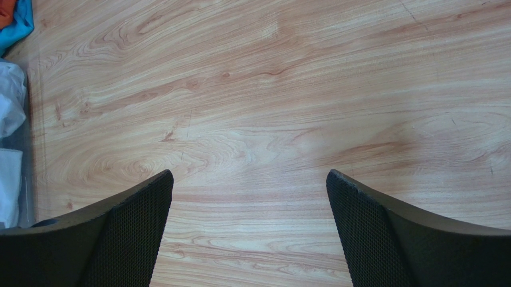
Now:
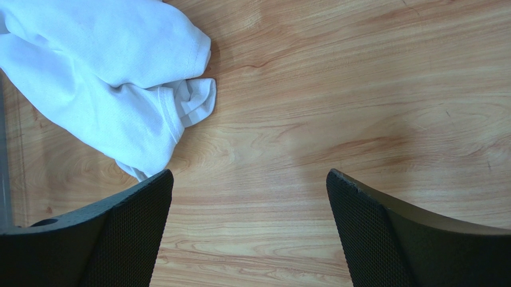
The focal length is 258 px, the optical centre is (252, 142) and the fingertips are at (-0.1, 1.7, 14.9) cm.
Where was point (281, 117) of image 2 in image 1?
[296, 122]
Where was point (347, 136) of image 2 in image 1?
[358, 141]
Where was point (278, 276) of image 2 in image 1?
[290, 270]
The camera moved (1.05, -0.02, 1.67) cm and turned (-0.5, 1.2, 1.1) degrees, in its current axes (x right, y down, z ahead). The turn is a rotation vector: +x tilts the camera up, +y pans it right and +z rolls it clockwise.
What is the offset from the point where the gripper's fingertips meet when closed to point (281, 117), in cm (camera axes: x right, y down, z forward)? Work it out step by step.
Match in image 1: (296, 122)
Lens distortion: small
Without the rotation = (296, 122) rotated by (0.5, -1.2, -1.1) degrees = (290, 119)
Shift in x = 290 − 281 = 9 px, too small to triangulate
Estimated depth ≈ 23.1 cm
Right of the camera = (x − centre x) × depth / focal length = (281 − 252) × 23.1 / 258 = 2.6 cm
Down from the camera = (y − centre y) × depth / focal length = (117 − 142) × 23.1 / 258 = -2.2 cm
Offset = (right, down, depth) − fingertips = (2.6, -2.2, 23.1) − (-0.1, 1.7, 14.9) = (2.7, -3.9, 8.2) cm
Would closing now pinch that exact spot? no
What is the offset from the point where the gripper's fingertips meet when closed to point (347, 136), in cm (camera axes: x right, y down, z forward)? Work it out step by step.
Match in image 1: (358, 141)
Lens distortion: small
Without the rotation = (358, 141) rotated by (0.5, -1.2, -1.1) degrees = (352, 137)
Shift in x = 352 − 347 = 5 px, too small to triangulate
Estimated depth ≈ 20.6 cm
Right of the camera = (x − centre x) × depth / focal length = (347 − 252) × 20.6 / 258 = 7.6 cm
Down from the camera = (y − centre y) × depth / focal length = (136 − 142) × 20.6 / 258 = -0.5 cm
Offset = (right, down, depth) − fingertips = (7.6, -0.5, 20.6) − (-0.1, 1.7, 14.9) = (7.7, -2.2, 5.7) cm
Would closing now pinch that exact spot? no
